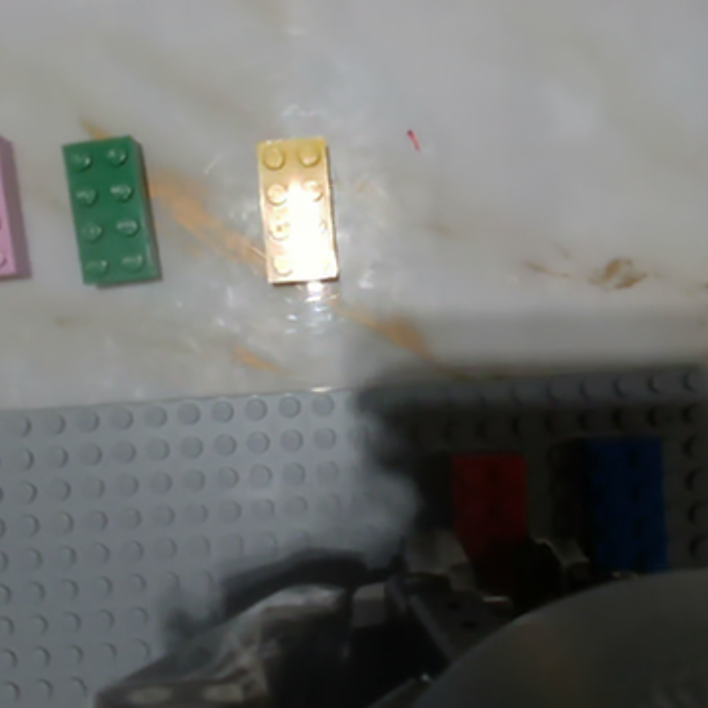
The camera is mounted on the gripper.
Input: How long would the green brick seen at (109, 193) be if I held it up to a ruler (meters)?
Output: ~0.03 meters
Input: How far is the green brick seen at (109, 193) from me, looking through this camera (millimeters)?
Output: ~204 millimeters
